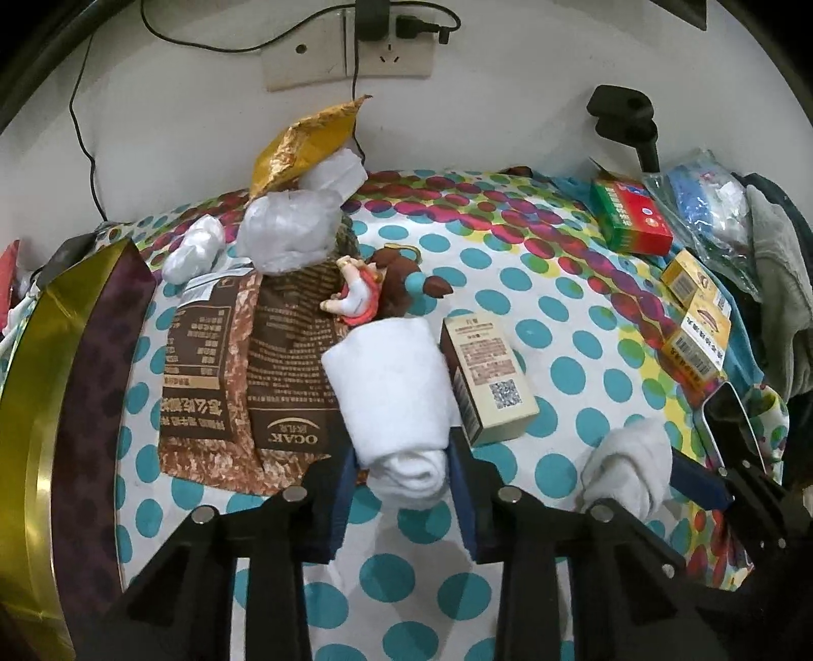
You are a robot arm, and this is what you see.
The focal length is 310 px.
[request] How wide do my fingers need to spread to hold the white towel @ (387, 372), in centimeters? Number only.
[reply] 4.1
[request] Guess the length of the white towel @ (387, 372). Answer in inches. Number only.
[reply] 2.8
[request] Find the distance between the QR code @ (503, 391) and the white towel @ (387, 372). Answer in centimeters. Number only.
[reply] 5.7
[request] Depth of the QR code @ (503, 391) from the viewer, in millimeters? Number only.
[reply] 134
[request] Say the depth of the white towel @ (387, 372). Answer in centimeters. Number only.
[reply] 11.0
